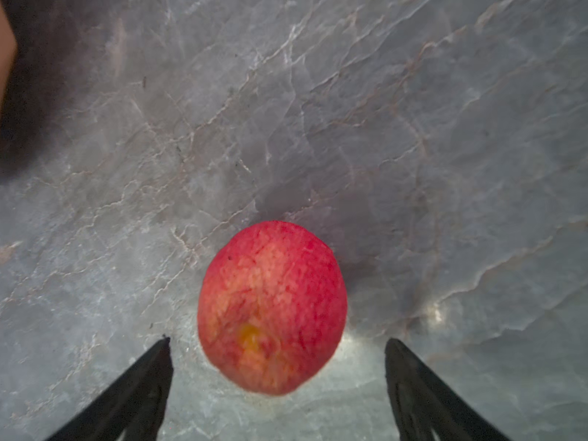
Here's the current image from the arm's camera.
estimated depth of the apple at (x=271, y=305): 72 mm
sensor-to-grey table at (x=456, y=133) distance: 95 mm
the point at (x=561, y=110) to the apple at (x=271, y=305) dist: 113 mm
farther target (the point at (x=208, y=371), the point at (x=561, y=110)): the point at (x=208, y=371)
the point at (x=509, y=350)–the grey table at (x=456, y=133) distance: 82 mm
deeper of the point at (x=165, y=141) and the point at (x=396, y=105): the point at (x=165, y=141)
